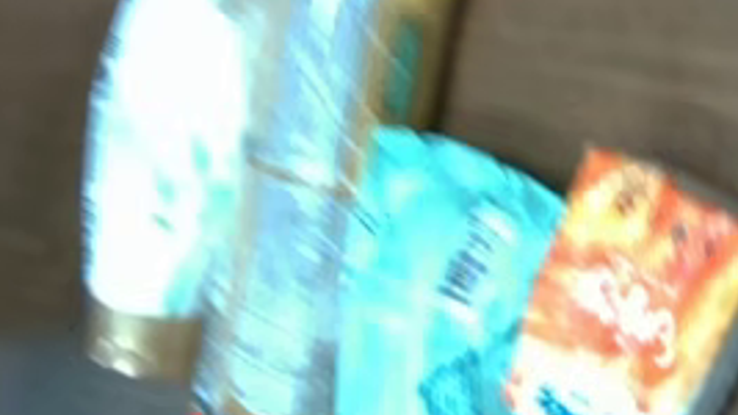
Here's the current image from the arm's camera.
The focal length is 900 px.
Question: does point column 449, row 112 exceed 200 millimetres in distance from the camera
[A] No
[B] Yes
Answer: [B]

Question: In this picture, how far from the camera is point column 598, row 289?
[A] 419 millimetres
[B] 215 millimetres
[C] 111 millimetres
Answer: [B]

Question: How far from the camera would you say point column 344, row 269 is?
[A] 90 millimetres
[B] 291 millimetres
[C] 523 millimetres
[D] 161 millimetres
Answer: [B]

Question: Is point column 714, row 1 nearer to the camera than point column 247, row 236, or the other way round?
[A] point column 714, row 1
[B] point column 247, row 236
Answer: [A]

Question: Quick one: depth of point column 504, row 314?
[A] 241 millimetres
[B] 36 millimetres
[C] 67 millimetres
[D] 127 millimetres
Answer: [A]

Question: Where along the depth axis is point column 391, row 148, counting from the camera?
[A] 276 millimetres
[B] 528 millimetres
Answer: [A]

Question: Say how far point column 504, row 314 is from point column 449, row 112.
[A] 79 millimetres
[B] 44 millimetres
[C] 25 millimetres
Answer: [A]

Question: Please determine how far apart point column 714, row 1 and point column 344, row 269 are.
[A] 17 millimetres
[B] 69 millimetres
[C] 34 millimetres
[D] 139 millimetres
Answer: [D]

